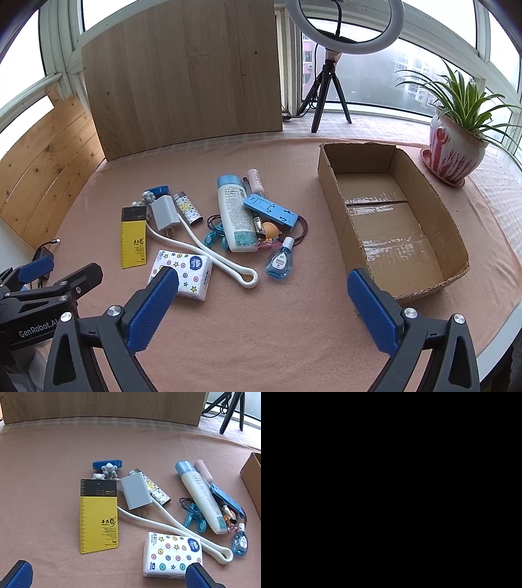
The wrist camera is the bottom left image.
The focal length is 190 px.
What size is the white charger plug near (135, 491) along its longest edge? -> 0.050 meters.
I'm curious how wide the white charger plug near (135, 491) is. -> 0.035 meters.
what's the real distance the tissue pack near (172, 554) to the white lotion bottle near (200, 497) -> 0.109 meters.
